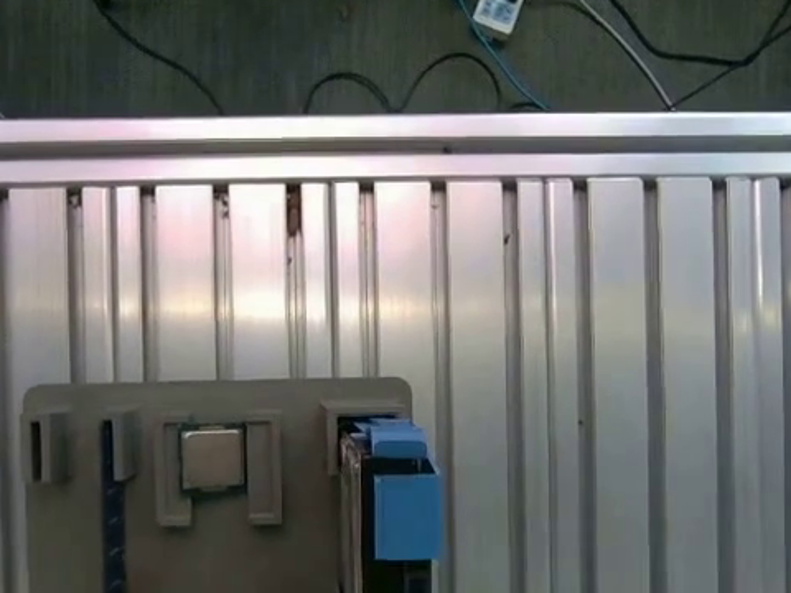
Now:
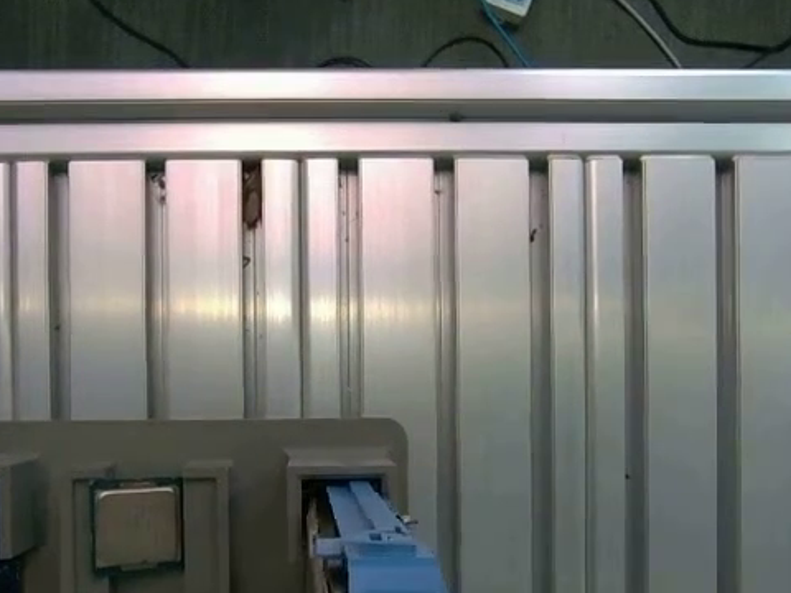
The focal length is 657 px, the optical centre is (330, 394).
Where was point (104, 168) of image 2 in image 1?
[182, 191]
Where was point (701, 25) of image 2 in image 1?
[672, 40]
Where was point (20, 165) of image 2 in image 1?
[118, 189]
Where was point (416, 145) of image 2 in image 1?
[417, 172]
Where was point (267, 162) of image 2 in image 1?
[305, 185]
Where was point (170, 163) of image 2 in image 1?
[232, 187]
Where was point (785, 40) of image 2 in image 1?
[750, 54]
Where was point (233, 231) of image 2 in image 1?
[279, 239]
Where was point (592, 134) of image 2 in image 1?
[550, 162]
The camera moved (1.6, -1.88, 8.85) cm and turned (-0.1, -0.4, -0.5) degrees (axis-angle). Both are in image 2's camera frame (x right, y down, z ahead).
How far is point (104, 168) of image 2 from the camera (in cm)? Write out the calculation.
In image 1: (182, 191)
Lens distortion: small
With the camera's turn undone = (182, 191) rotated by (0.1, 0.4, 0.5) degrees = (189, 189)
Parallax in x = 189 - 104 = 85 px
Pixels from centre = 189 - 330 = -141 px
Depth = (focal length * move right - pixels from centre * move ahead) / parallax = (657 * 1.6 - (-141) * 8.85) / 85 = (1051.2 - (-1247.85)) / 85 = 2299.05 / 85 = 27.0 cm
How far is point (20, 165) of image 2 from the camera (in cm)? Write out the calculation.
In image 1: (118, 189)
Lens distortion: small
With the camera's turn undone = (118, 189) rotated by (0.1, 0.4, 0.5) degrees = (125, 186)
Parallax in x = 125 - 20 = 105 px
Pixels from centre = 125 - 330 = -205 px
Depth = (focal length * move right - pixels from centre * move ahead) / parallax = (657 * 1.6 - (-205) * 8.85) / 105 = (1051.2 - (-1814.25)) / 105 = 2865.45 / 105 = 27.3 cm
